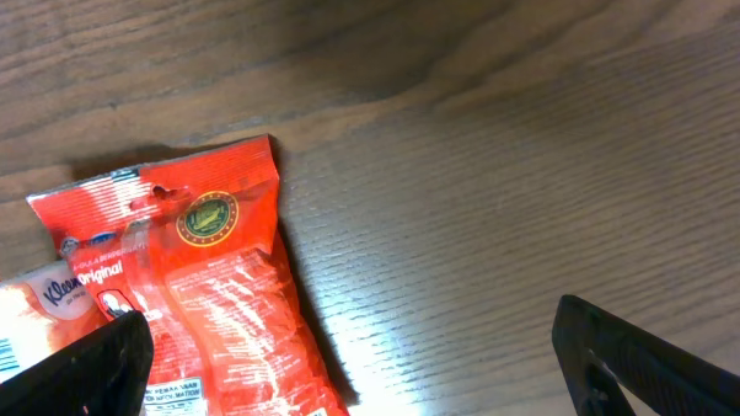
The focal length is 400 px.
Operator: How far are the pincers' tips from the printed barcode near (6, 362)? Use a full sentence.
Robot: The gap between the jaw tips and the printed barcode near (6, 362) is about 0.156 meters.
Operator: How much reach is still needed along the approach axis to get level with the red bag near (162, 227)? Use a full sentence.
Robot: Projected onto the approach axis, the distance from the fingertips to the red bag near (162, 227) comes to 0.086 meters.
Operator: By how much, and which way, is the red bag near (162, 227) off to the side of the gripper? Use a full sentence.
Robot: Laterally, the red bag near (162, 227) lies away from the gripper tips by 0.083 meters left.
